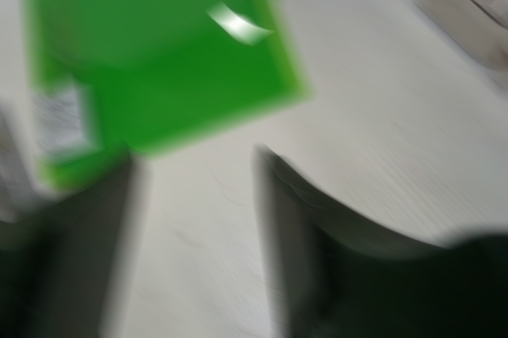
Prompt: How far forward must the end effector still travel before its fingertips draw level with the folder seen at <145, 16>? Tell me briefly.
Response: Approximately 25 centimeters.

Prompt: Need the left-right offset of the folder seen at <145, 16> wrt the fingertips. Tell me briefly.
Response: About 7 centimeters to the left.

